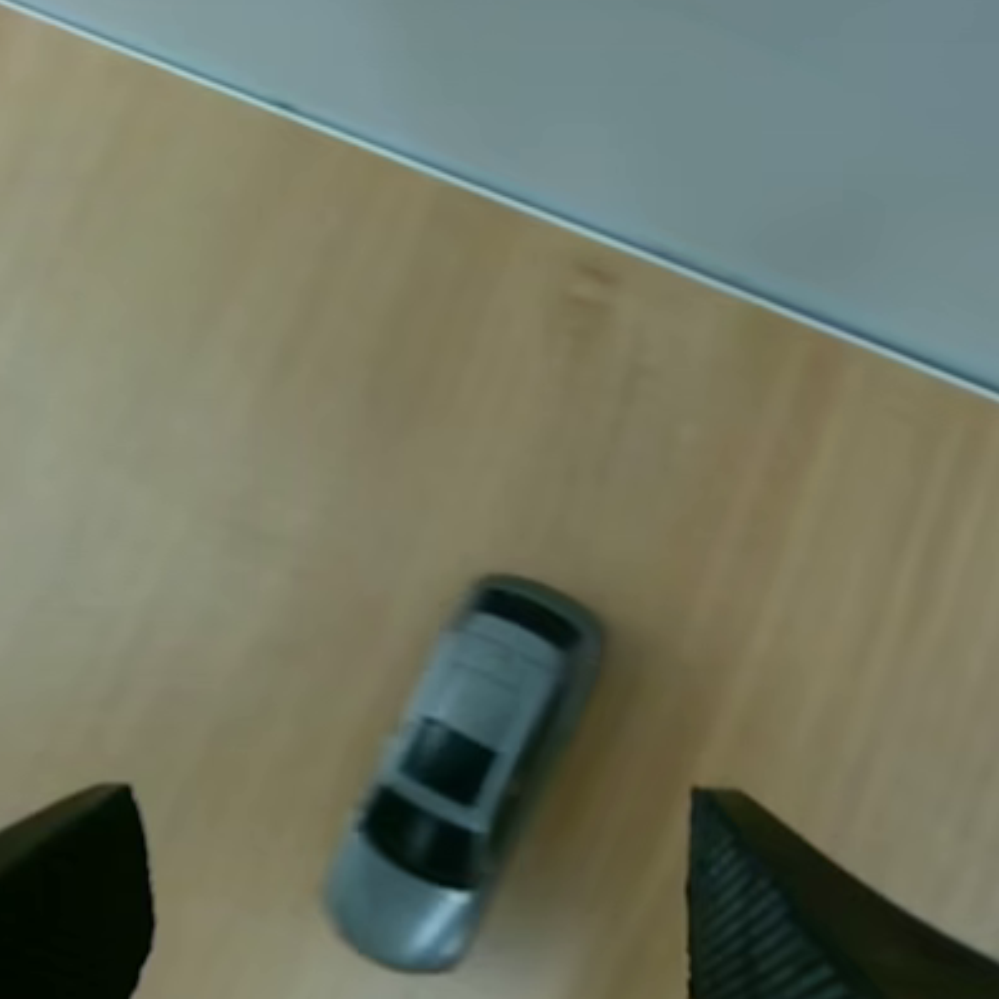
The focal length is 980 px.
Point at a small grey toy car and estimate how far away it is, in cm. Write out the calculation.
Location: (500, 700)
Edges: (373, 956), (551, 591)
Size in pixels = √((551 - 373)² + (956 - 591)²) = 406 px
Physical size ≈ 6.6 cm
Distance = focal length · physical size / size in pixels = 980 · 6.6 / 406 = 15.9 cm
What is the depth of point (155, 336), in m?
0.189
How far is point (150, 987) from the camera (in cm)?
17.4
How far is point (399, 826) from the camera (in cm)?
15.4
